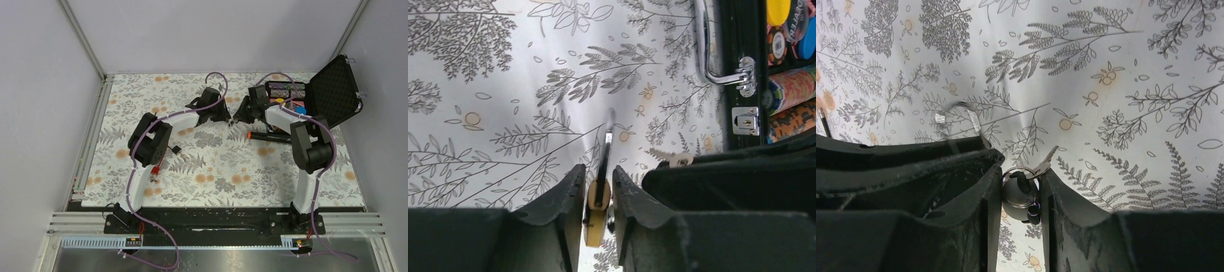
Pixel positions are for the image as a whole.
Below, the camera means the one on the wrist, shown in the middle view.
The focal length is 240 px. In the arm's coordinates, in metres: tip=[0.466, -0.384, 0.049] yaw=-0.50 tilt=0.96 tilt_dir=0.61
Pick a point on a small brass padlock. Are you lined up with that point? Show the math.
Small brass padlock: at (596, 218)
Where the gripper would land if lowered vertically: (576, 163)
Offset right in the picture ~ -0.001 m
Offset up in the picture ~ -0.029 m
Picture right, in the arm's axes = (cos(yaw), sin(yaw)) = (cos(-0.50), sin(-0.50)) = (0.878, -0.479)
Picture up, in the arm's axes = (-sin(yaw), cos(yaw)) = (0.479, 0.878)
Move = offset right * picture right + offset up * picture up = -0.001 * (0.878, -0.479) + (-0.029) * (0.479, 0.878) = (-0.015, -0.025) m
New position = tip + move = (0.466, -0.384) + (-0.015, -0.025) = (0.451, -0.409) m
Distance to move = sqrt((-0.015)**2 + (-0.025)**2) = 0.029 m
Lined up (within 0.02 m)? 0.029 >= 0.02, so no
